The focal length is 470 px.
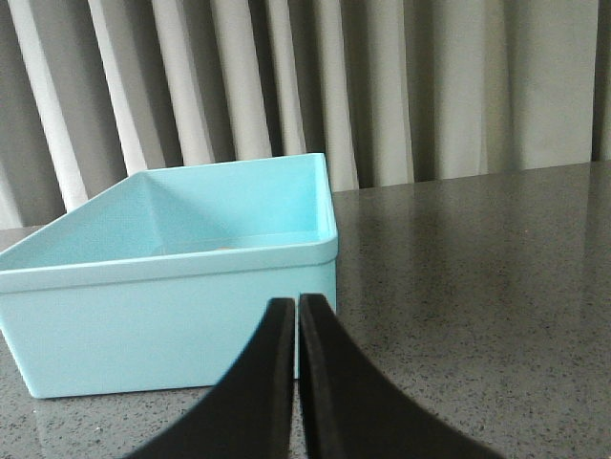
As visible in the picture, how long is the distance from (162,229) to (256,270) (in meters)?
0.35

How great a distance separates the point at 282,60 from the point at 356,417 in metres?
0.69

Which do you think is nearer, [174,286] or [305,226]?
[174,286]

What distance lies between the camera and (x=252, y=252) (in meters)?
0.28

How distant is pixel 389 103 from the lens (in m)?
0.73

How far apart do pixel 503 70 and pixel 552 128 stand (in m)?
0.12

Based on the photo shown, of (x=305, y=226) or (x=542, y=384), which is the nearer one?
(x=542, y=384)

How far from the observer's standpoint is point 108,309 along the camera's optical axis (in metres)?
0.30

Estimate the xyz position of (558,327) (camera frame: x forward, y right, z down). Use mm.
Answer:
(349, 186, 88)

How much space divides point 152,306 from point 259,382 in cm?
24.2

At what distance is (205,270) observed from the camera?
289mm

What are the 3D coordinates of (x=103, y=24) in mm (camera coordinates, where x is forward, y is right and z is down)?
(681, -292, -265)

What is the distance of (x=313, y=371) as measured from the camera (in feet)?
0.27

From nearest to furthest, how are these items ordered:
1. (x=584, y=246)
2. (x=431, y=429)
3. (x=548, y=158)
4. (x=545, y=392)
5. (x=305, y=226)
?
(x=431, y=429), (x=545, y=392), (x=584, y=246), (x=305, y=226), (x=548, y=158)

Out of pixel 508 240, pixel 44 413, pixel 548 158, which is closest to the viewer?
pixel 44 413

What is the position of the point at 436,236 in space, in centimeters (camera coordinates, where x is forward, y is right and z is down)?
(54.0, 15.0, 3.3)

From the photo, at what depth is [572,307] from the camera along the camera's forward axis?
372 millimetres

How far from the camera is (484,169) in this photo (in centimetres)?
75.4

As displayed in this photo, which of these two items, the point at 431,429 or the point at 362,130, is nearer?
the point at 431,429

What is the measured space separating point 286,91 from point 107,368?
0.51m

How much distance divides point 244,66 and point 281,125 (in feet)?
0.35

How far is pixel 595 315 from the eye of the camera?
359 millimetres

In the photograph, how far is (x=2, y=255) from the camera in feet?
1.07
